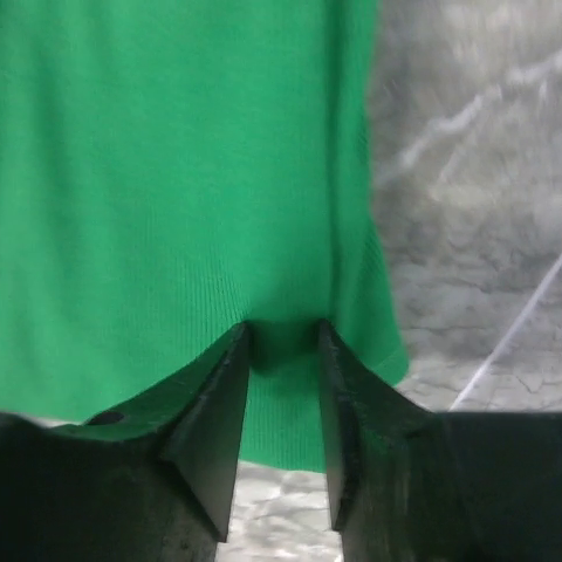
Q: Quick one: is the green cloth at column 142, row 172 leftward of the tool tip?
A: Yes
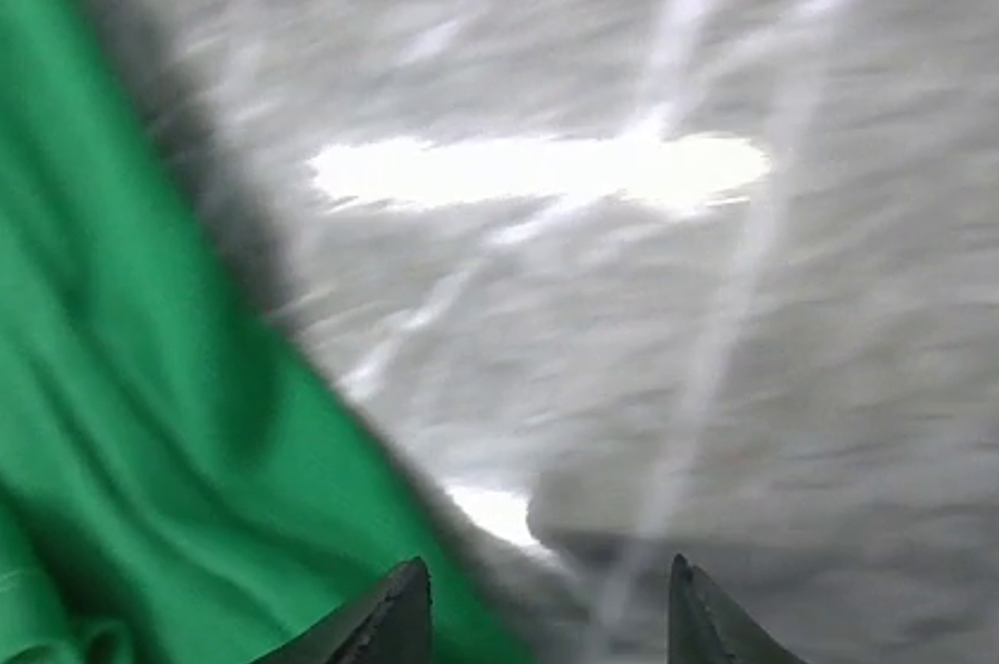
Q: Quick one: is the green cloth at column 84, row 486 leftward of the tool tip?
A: Yes
